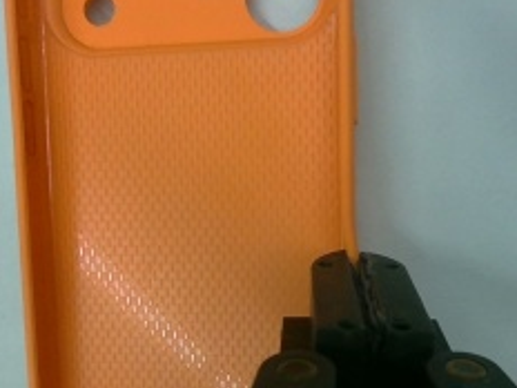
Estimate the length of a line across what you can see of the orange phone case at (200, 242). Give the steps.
Real size ~ 7.0 cm
Opposite edges: (21, 245), (353, 241)
Apparent size = sqrt((353 - 21)**2 + (245 - 241)**2) = 332 px
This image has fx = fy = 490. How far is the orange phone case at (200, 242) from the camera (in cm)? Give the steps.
Distance from the camera = focal length * real size / apparent size = 490 * 7.0 / 332 = 10.3 cm
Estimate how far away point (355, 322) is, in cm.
7.7
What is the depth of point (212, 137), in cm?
9.9
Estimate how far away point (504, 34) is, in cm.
10.9
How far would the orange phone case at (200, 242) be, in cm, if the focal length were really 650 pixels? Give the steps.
Distance from the camera = focal length * real size / apparent size = 650 * 7.0 / 332 = 13.7 cm
